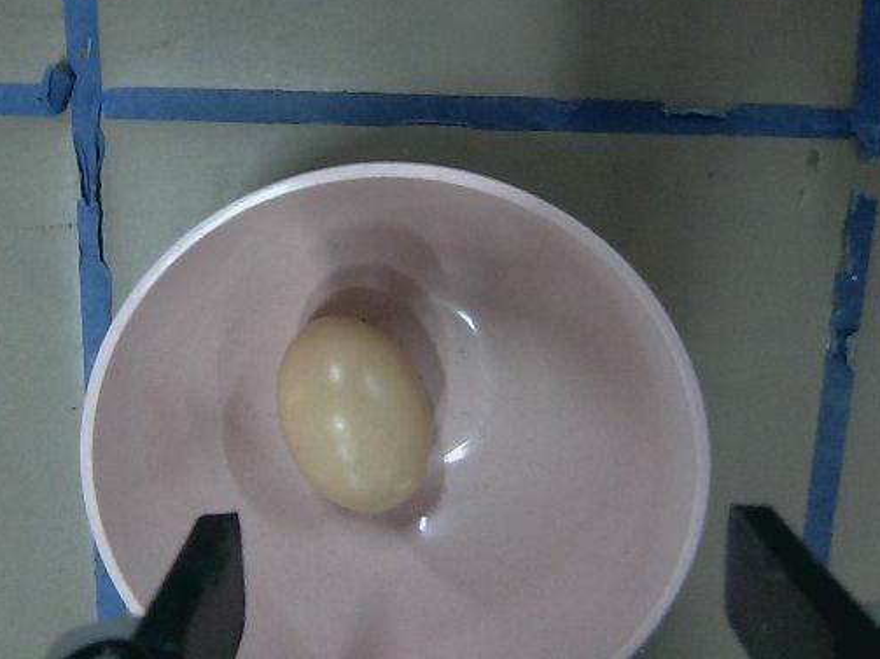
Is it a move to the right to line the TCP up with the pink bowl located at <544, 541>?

yes

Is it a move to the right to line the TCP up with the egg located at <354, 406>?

no

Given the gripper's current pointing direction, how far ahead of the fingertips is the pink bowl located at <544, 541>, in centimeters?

6.9

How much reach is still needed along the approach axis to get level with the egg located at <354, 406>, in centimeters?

6.4

